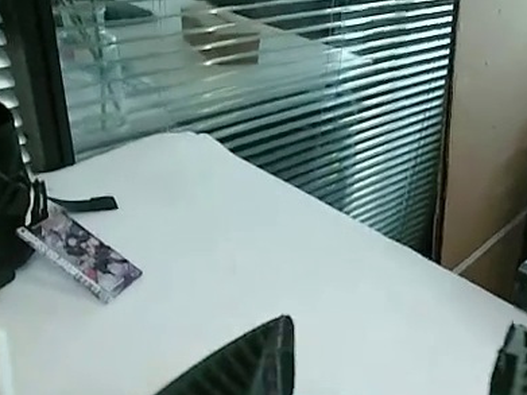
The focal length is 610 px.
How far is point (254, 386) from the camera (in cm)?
10.9
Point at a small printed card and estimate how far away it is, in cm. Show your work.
Position in the image: (90, 260)
Endpoints: (40, 222), (124, 288)
Size in the image = √((124 − 40)² + (288 − 222)²) = 107 px
Actual size ≈ 9.1 cm
Distance = focal length × actual size ÷ size in the image = 610 × 9.1 ÷ 107 = 51.9 cm
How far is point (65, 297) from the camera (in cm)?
51.8
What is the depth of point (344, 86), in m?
1.002
